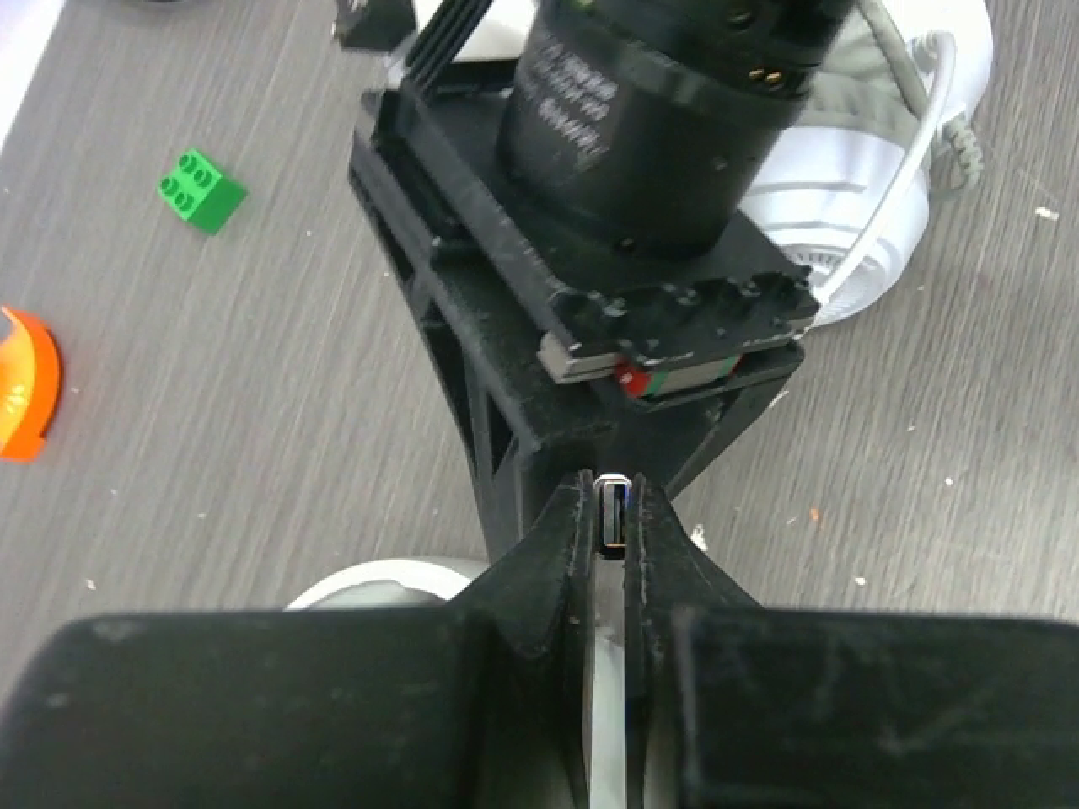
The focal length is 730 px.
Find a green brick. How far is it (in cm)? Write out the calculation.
Pixel: (201, 192)
Edges: (174, 172), (229, 216)
Size in pixels = sqrt((229 - 174)^2 + (216 - 172)^2) = 70 px
True size: about 3.6 cm
Distance = focal length * true size / size in pixels = 730 * 3.6 / 70 = 37.5 cm
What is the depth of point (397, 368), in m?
0.351
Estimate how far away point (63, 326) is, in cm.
42.3
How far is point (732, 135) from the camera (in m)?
0.139
